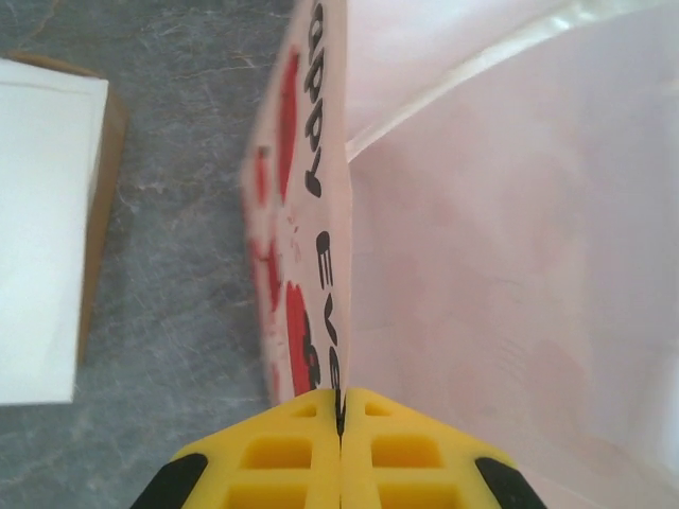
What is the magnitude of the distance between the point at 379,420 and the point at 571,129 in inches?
14.19

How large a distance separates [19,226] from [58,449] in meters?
0.169

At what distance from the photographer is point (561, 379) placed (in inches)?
13.32

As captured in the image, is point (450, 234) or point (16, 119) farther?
point (450, 234)

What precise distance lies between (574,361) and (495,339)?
0.061 meters

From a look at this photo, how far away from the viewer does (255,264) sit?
35.5 cm

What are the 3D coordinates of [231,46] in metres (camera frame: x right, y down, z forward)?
(-0.091, -0.185, 0.367)

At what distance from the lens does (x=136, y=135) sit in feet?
1.117

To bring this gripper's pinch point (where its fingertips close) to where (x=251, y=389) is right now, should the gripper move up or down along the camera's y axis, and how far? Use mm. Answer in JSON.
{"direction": "down", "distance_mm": 77}

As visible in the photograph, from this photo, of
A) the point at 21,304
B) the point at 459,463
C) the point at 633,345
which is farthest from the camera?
the point at 633,345

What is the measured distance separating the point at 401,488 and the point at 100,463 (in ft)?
1.116

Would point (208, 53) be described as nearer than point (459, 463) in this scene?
No

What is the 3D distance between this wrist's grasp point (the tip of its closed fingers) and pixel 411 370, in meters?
0.282

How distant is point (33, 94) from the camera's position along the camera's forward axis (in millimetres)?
270

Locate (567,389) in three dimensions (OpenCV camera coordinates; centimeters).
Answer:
(18.9, 10.9, 33.6)

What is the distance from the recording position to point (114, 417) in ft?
1.045

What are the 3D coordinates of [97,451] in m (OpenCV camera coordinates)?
(-0.180, 0.149, 0.313)

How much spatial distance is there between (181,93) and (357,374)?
281 mm

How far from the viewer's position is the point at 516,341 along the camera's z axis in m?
0.351

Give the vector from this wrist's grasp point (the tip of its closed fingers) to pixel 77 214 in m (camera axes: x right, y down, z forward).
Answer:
(-0.169, -0.061, 0.177)

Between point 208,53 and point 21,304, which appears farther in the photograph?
point 208,53

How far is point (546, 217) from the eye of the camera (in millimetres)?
351

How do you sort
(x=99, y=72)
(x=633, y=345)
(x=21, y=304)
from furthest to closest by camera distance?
(x=99, y=72) > (x=633, y=345) > (x=21, y=304)

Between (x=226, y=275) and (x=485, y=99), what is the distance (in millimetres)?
262

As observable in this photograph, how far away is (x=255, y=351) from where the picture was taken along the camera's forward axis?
1.145 ft

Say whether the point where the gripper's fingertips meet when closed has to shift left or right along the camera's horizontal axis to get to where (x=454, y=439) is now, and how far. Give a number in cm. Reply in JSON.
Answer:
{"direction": "right", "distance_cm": 1.9}

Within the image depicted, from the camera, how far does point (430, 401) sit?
358 mm
